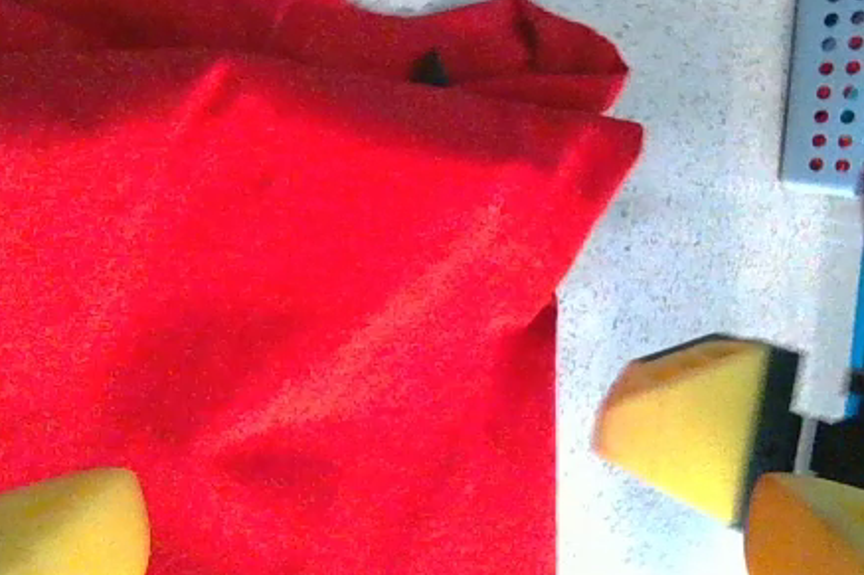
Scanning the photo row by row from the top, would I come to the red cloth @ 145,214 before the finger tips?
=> yes
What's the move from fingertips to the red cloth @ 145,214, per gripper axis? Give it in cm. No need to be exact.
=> left by 6; up by 1; forward by 7
